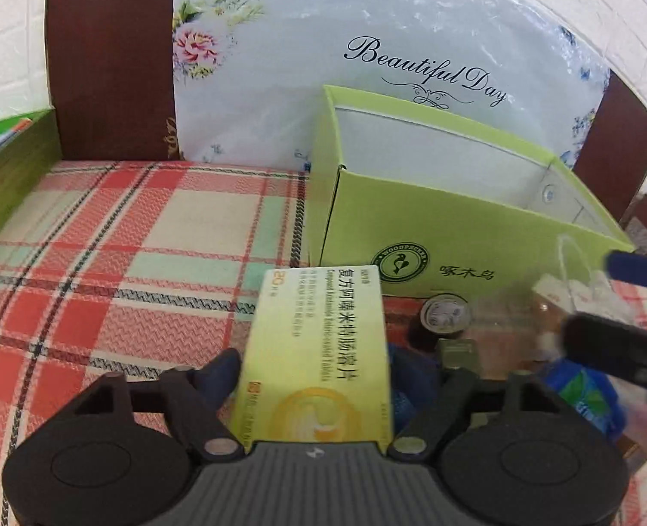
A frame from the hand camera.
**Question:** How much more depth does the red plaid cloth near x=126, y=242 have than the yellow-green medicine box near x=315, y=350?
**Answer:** The gap is 74 millimetres.

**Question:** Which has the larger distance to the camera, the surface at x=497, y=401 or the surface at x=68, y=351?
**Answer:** That's the surface at x=68, y=351.

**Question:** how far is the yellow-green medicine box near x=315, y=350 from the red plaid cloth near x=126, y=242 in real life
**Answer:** ~168 millimetres

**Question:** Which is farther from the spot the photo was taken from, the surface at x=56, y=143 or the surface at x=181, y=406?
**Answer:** The surface at x=56, y=143 is further.

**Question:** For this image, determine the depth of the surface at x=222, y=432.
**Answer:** Estimated at 64 millimetres.

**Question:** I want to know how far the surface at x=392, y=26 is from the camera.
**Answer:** Estimated at 219 millimetres.

